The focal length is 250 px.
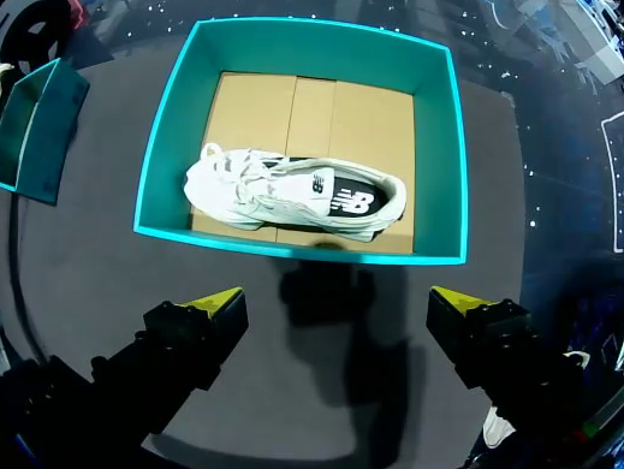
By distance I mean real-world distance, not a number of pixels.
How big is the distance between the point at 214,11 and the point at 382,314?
71.3 centimetres

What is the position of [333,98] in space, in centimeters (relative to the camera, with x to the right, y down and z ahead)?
(3.3, -22.5, 37.8)

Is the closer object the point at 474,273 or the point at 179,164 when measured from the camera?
the point at 179,164

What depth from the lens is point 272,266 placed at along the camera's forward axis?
0.378 meters

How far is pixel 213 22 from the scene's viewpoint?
0.798 ft

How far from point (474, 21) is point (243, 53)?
63.0 cm

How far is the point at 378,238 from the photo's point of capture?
0.378m

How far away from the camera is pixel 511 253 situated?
1.282 feet

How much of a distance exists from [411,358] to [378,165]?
1.100 ft

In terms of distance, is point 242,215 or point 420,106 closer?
point 242,215

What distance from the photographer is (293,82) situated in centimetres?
37.6

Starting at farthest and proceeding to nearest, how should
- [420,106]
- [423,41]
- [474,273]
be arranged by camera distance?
[474,273]
[420,106]
[423,41]

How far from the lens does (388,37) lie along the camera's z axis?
0.832 ft

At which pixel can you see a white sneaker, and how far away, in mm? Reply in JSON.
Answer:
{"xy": [297, 195], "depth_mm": 277}

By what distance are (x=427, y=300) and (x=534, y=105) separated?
1.883 ft

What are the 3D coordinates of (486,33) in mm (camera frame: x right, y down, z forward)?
(464, -533, 401)

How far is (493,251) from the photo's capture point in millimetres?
389

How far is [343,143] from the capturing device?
378 millimetres
